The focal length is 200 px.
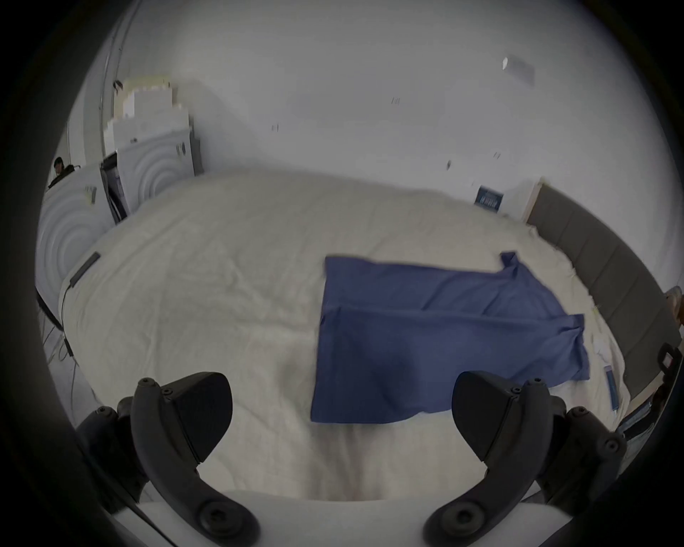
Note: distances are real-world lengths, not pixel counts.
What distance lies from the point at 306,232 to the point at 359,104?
0.830 m

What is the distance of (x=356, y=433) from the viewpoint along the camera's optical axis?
0.600 ft

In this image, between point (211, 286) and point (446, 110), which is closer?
point (211, 286)

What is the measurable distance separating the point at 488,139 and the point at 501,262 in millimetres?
793

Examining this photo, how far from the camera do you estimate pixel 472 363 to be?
25.2cm

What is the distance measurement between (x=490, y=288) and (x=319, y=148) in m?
1.036

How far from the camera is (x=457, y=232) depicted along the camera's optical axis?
0.579 metres

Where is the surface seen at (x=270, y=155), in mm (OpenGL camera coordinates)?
(-425, 707, -1014)

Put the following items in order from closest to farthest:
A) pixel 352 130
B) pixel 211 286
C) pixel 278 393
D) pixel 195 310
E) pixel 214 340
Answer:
pixel 278 393 → pixel 214 340 → pixel 195 310 → pixel 211 286 → pixel 352 130

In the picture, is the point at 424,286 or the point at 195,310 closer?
the point at 195,310

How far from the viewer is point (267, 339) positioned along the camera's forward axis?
0.858 feet

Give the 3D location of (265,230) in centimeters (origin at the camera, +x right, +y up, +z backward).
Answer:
(-19.1, 10.7, -46.7)

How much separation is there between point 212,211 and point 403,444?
28.64 inches

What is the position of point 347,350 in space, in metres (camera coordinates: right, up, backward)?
(0.006, -0.104, -0.263)

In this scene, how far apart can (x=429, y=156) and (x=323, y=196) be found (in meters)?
0.662

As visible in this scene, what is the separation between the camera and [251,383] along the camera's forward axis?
212 millimetres

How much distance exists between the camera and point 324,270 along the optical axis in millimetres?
380

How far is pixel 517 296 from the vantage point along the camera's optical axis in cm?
36.8

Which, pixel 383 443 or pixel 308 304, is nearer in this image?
pixel 383 443

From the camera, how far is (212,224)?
479mm

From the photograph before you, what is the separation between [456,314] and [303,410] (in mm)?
293

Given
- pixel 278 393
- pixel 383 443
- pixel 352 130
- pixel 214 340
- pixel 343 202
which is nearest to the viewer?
pixel 383 443

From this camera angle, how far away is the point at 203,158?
105.3cm
